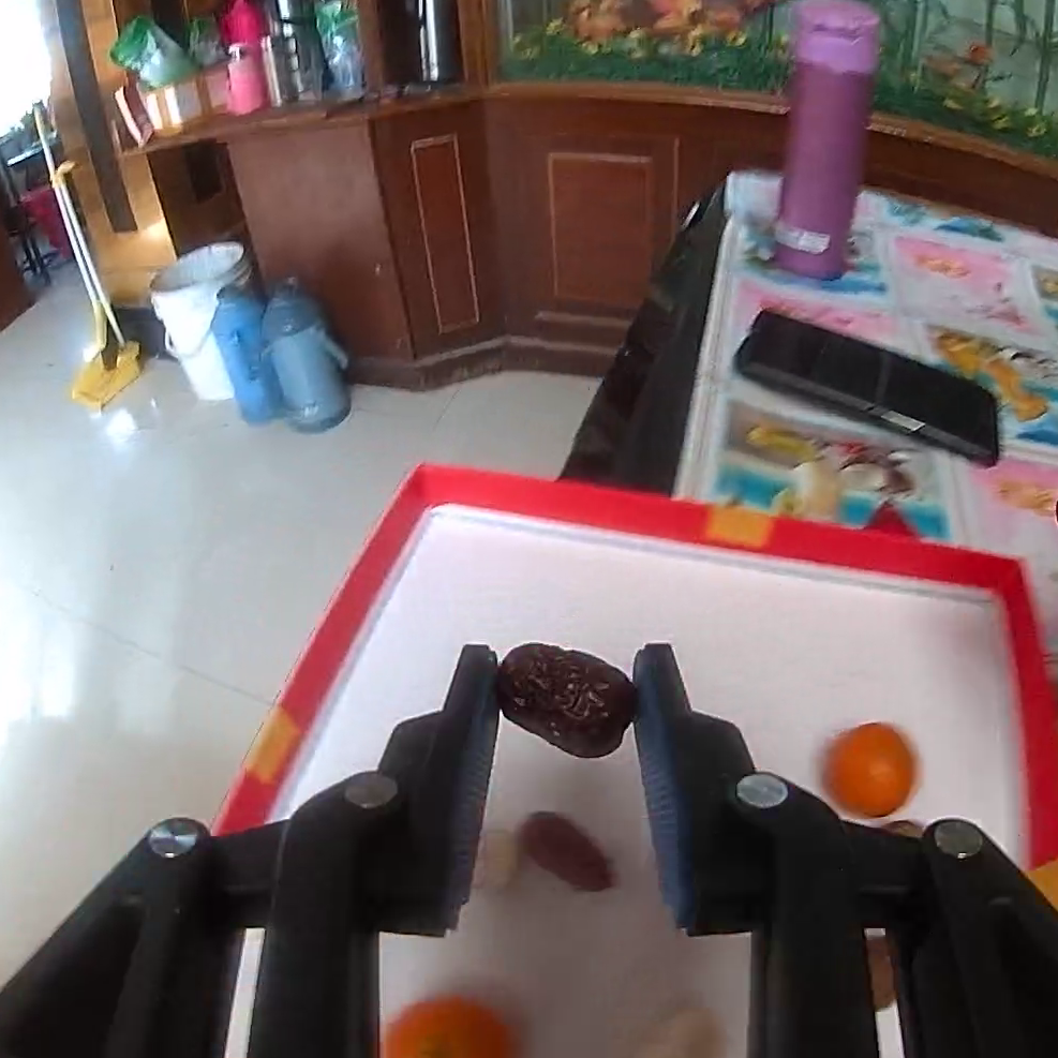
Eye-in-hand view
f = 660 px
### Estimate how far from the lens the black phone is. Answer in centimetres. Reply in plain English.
From where the picture was taken, the black phone is about 36 centimeters away.

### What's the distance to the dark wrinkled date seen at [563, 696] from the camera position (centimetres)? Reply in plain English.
The dark wrinkled date seen at [563, 696] lies at roughly 12 centimeters from the camera.

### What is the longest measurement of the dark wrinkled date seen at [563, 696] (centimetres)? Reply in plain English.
The real-world length of the dark wrinkled date seen at [563, 696] comes to approximately 3 centimeters.

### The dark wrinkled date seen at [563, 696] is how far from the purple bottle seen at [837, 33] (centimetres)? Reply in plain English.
The direct distance between the purple bottle seen at [837, 33] and the dark wrinkled date seen at [563, 696] works out to 45 centimeters.

